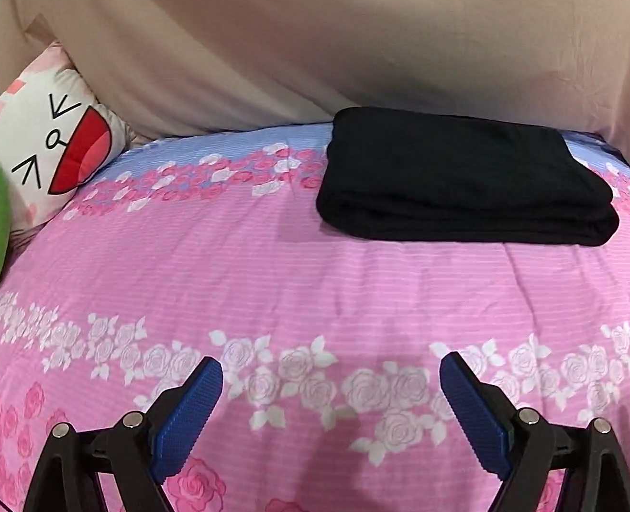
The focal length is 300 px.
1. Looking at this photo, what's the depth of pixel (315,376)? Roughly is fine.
Approx. 16cm
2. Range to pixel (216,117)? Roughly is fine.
Approx. 45cm
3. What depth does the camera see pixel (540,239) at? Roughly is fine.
Approx. 21cm
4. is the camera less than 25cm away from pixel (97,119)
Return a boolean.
False
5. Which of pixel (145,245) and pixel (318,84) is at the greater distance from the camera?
Pixel (318,84)
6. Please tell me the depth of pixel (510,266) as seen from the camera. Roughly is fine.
Approx. 20cm
